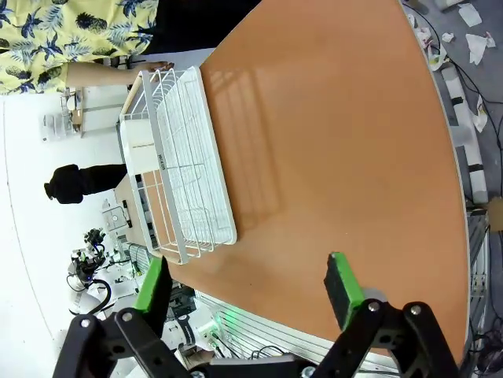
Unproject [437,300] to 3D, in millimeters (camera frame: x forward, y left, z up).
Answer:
(281, -228, -130)

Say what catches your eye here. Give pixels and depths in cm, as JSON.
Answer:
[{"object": "table", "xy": [338, 142], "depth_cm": 37.9}, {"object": "rack", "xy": [181, 165], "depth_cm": 70.8}]

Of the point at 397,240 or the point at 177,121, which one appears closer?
the point at 397,240

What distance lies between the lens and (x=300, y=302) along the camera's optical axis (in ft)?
1.655

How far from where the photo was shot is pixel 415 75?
0.880 ft

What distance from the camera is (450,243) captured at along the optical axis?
0.265 metres

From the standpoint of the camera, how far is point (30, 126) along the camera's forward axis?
3.662m

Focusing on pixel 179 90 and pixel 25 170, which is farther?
pixel 25 170

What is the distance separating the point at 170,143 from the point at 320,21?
1.653ft

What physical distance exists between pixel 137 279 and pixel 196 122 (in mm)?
1803

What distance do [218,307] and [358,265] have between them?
0.780 metres

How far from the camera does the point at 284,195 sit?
486 mm

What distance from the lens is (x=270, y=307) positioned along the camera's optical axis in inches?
23.17

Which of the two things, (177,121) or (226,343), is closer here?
(177,121)

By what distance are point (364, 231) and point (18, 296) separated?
17.526 ft

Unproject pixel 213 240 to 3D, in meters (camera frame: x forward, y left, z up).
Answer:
(0.663, 0.091, -0.109)

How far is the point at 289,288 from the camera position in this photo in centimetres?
52.2

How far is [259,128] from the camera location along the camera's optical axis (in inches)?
19.85
